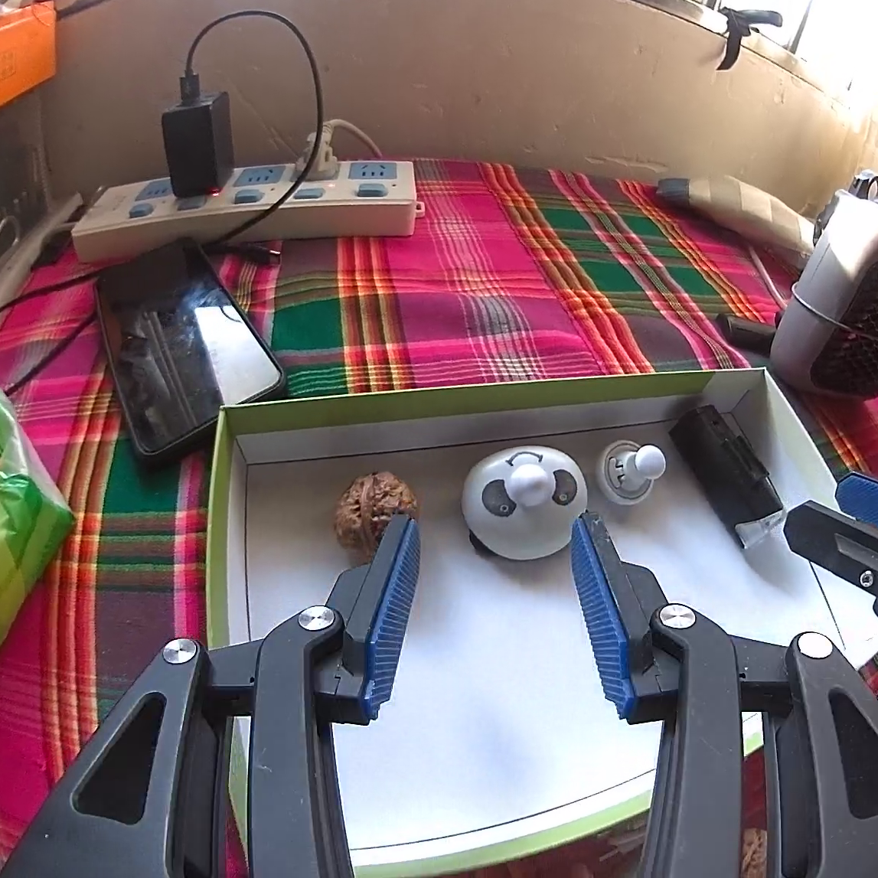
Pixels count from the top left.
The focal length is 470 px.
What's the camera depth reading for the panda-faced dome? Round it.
I'd estimate 6 in.
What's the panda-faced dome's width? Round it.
About 2 in.
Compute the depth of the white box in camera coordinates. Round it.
It's about 6 in away.
